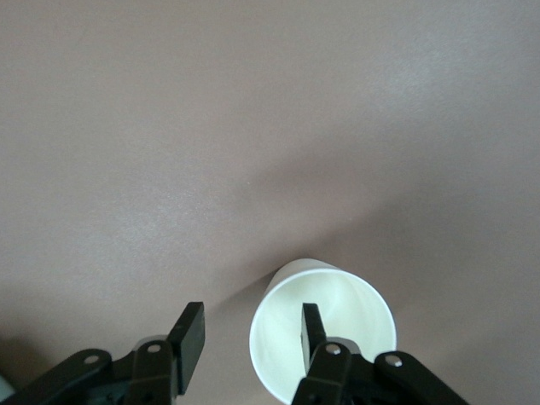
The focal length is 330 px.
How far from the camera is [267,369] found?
177 mm

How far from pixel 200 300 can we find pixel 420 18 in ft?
0.897

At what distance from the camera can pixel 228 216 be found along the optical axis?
0.827 ft

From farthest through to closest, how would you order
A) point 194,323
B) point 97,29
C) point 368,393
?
point 97,29 > point 194,323 > point 368,393

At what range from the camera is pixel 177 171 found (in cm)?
25.1

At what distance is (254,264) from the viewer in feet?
0.829

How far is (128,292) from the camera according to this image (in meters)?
0.253

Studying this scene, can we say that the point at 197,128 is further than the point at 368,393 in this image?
Yes

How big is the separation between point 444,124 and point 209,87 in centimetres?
18.2

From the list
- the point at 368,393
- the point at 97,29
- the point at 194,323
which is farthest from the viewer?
the point at 97,29

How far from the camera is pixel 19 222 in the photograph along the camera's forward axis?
25.1cm

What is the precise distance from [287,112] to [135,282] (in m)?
0.174

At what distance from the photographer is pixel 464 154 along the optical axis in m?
0.252

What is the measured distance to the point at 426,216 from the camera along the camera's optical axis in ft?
0.829

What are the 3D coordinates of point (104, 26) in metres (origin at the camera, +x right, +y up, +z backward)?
(-0.125, 0.132, -0.249)

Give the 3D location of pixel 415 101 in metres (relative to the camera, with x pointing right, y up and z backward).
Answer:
(0.111, 0.078, -0.251)

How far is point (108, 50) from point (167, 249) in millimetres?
157

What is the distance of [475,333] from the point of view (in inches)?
9.99

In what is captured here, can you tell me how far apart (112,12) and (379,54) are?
20.4cm

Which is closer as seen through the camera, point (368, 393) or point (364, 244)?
point (368, 393)

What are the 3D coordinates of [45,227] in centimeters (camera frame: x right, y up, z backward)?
(-17.2, -1.9, -25.2)

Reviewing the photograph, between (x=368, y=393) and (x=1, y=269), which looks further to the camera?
(x=1, y=269)

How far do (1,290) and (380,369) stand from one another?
28.4 centimetres
